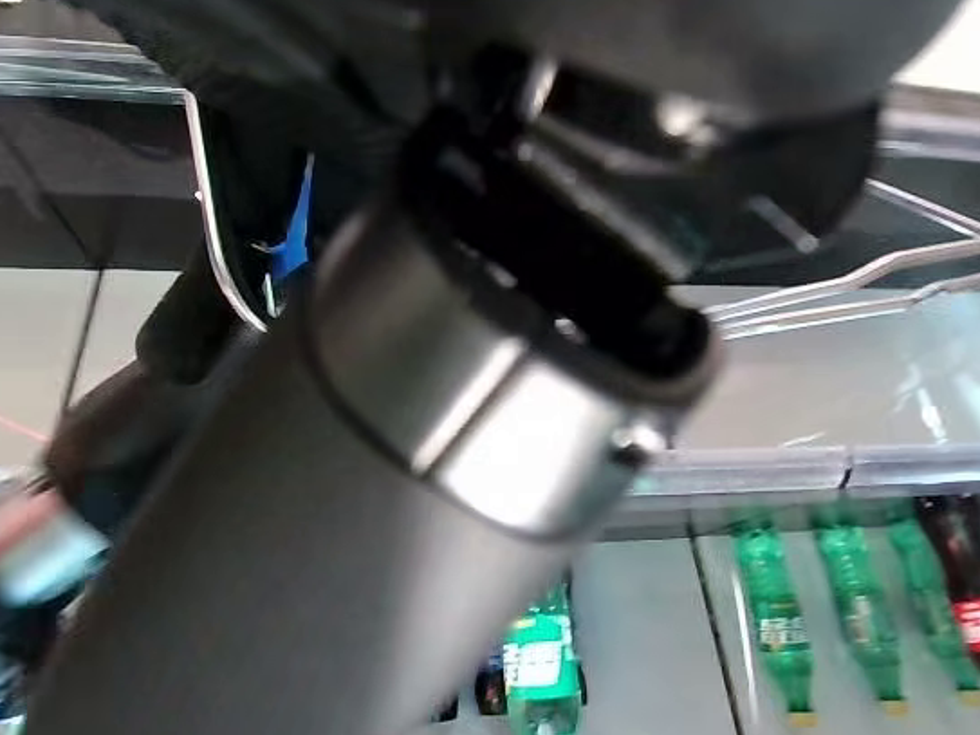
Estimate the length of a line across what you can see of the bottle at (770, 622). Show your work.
Actual size: about 5.6 cm
Opposite edges: (754, 627), (801, 615)
Apparent size = sqrt((801 - 754)^2 + (627 - 615)^2) = 49 px
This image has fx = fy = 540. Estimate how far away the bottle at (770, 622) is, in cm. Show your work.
Depth = focal length * actual size / apparent size = 540 * 5.6 / 49 = 61.7 cm
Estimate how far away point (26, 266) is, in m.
0.716
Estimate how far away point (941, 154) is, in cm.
65.3
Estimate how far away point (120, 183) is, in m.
0.626
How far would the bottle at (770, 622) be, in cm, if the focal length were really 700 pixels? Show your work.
Depth = focal length * actual size / apparent size = 700 * 5.6 / 49 = 80.0 cm
